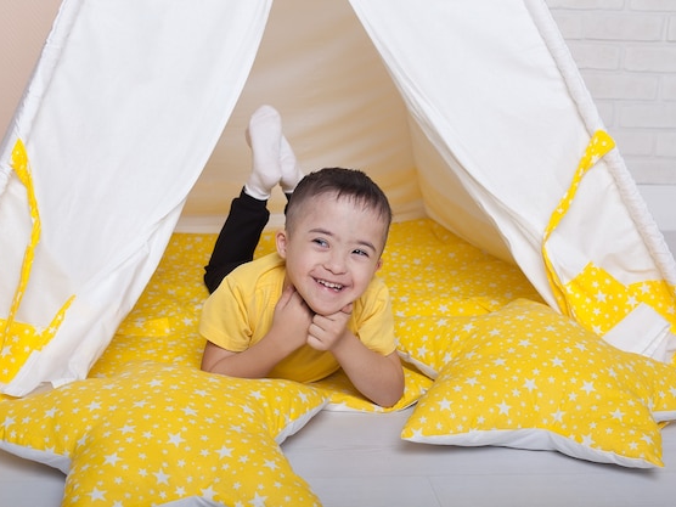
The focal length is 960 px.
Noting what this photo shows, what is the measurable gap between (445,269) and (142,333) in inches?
30.3

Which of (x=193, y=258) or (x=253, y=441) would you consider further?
(x=193, y=258)

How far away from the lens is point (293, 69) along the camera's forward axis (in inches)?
99.1

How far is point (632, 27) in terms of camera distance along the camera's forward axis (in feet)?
10.6

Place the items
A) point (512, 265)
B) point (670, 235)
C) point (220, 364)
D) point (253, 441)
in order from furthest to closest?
point (670, 235) → point (512, 265) → point (220, 364) → point (253, 441)

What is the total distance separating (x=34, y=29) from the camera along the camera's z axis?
118 inches

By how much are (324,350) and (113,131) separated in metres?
0.51

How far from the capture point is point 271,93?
2.54 meters

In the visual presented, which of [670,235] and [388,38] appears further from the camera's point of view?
[670,235]

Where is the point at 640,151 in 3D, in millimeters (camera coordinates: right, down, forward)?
(1055, -357, 3376)

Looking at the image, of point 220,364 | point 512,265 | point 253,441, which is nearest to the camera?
point 253,441

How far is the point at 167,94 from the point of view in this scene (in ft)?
5.38

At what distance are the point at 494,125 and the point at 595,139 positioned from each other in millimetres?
191

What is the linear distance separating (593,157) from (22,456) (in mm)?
1116

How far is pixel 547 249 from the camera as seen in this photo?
70.5 inches

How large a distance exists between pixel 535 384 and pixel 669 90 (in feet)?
7.04

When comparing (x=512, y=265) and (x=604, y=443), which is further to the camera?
(x=512, y=265)

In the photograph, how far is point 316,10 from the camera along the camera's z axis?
7.89 ft

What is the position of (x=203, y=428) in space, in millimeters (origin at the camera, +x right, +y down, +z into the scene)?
(-182, 238, 1304)

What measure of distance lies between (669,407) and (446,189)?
870 mm

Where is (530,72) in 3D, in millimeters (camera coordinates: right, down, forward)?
(354, -333, 1775)

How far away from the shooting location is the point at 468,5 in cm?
174

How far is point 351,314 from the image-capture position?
5.29ft
